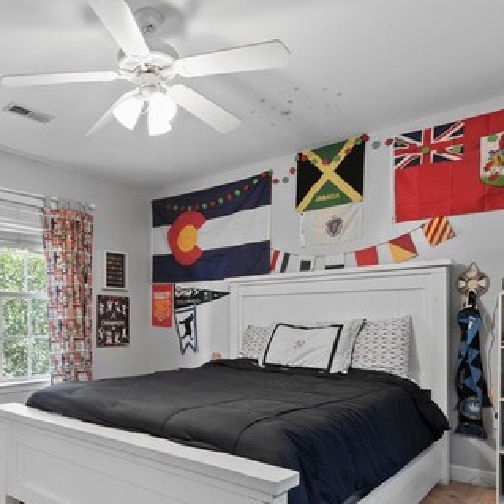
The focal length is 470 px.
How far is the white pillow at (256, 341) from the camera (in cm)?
373.7
